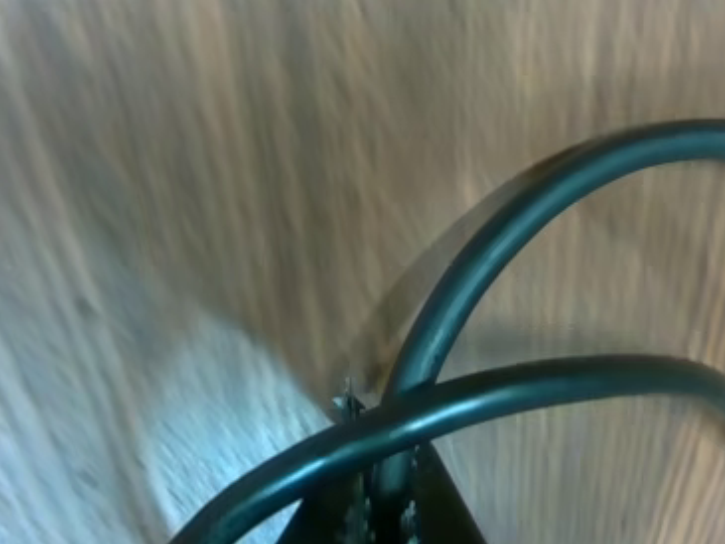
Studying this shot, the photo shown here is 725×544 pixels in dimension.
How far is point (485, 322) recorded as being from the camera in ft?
0.33

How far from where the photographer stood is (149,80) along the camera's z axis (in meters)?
0.07

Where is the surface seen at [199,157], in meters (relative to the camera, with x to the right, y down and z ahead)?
(-0.020, -0.014, 0.078)

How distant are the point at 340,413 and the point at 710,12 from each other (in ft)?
0.26

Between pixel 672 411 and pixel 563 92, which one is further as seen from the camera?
pixel 672 411

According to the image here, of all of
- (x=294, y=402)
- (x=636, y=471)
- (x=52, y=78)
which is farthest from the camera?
(x=636, y=471)

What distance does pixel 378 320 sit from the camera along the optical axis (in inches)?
3.75

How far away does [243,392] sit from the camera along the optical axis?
9.7 cm

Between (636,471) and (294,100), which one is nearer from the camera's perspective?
(294,100)

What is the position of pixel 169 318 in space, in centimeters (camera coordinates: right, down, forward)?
(-2.6, 0.6, 8.8)

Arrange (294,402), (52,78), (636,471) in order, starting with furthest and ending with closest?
(636,471)
(294,402)
(52,78)

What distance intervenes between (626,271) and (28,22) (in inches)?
3.45

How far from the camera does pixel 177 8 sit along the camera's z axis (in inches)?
2.76

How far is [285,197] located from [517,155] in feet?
0.10

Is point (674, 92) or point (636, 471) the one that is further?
point (636, 471)

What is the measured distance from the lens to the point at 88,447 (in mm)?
96

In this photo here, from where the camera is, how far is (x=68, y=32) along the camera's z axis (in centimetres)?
6.9

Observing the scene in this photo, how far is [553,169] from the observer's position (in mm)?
88

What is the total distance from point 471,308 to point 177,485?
5.4cm

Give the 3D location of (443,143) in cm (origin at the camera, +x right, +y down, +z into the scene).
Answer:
(1.1, -1.7, 8.4)

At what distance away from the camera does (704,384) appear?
4.22 inches

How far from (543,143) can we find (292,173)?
34 mm
